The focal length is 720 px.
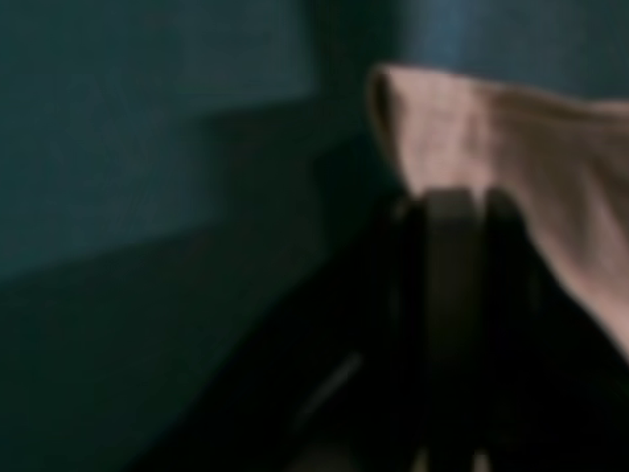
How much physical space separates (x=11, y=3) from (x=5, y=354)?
4.9 centimetres

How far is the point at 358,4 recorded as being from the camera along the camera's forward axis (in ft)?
0.352

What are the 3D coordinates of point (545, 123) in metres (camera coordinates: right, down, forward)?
(0.034, -0.016, 0.102)

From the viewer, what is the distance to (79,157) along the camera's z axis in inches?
4.35

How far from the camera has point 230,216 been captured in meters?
0.109

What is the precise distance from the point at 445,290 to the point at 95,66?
0.058 meters

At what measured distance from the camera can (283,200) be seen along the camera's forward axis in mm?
109

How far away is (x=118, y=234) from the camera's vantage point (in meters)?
0.110

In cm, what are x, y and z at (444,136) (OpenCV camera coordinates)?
(1.9, -1.4, 10.4)

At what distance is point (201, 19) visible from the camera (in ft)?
0.356

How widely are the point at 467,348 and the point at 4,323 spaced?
67mm

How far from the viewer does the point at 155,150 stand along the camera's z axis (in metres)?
0.110

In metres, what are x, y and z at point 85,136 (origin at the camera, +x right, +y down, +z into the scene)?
(-0.031, -0.013, 0.110)

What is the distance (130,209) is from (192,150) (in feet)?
0.040

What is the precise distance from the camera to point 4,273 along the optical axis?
0.111 m

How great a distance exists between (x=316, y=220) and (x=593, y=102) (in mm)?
44

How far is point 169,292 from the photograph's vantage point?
110mm
